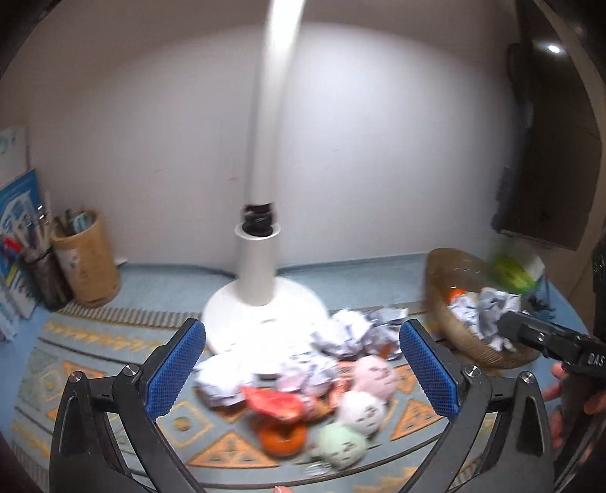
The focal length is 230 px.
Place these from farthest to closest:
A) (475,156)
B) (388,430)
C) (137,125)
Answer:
(475,156) > (137,125) > (388,430)

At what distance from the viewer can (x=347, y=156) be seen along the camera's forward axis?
26.4 cm

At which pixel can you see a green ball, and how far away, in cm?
[341, 444], 12.1 cm

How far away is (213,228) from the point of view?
0.285 metres

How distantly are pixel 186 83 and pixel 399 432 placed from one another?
427 mm

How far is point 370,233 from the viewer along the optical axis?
0.331m

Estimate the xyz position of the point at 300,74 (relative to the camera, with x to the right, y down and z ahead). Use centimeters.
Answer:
(0.0, -19.5, 20.1)

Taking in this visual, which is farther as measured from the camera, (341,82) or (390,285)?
(390,285)

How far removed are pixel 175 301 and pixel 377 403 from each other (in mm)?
267

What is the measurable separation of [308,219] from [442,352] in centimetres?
24.8

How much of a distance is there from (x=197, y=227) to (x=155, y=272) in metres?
0.107

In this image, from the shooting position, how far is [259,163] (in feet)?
0.673

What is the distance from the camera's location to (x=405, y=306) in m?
0.321

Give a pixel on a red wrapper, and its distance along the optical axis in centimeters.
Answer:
[275,404], 15.3 centimeters

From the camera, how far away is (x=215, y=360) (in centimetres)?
20.4

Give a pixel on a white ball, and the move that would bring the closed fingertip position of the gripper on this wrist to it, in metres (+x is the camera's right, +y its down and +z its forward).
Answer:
(362,412), offset (0.046, 0.084, 0.010)

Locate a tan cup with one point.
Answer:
[89, 262]

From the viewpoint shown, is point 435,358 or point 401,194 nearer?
point 435,358

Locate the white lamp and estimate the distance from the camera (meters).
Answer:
[261,273], 0.249 meters

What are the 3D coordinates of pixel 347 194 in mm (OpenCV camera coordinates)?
(61, -75, 292)

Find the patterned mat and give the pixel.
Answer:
(95, 353)

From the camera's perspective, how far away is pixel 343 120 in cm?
23.9

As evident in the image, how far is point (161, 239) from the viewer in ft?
0.915
